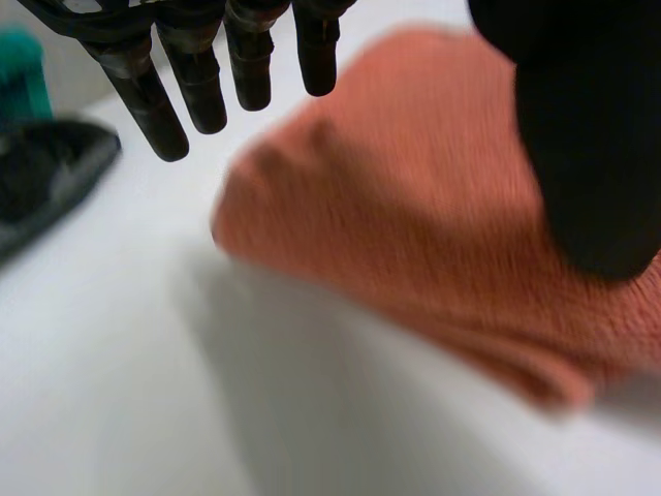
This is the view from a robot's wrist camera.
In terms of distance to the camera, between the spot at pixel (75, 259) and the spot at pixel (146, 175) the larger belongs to the spot at pixel (146, 175).
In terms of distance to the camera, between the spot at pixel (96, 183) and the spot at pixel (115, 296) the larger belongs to the spot at pixel (96, 183).
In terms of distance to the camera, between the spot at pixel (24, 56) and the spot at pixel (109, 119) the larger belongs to the spot at pixel (109, 119).
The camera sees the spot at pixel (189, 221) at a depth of 26.7 cm.
